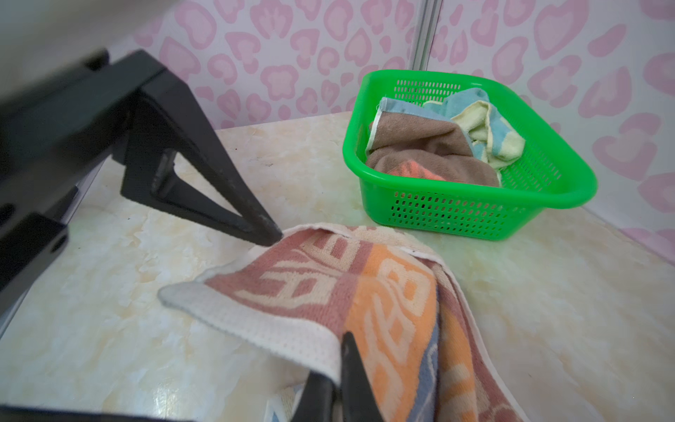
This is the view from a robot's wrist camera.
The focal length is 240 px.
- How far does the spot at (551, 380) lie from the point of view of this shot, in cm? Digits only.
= 20.0
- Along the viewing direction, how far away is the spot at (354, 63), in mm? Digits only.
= 607
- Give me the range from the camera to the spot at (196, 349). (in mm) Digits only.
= 213
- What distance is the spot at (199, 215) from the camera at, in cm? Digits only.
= 12.1
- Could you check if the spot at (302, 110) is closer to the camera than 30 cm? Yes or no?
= no
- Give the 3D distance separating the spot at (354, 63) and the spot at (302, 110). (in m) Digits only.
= 0.175
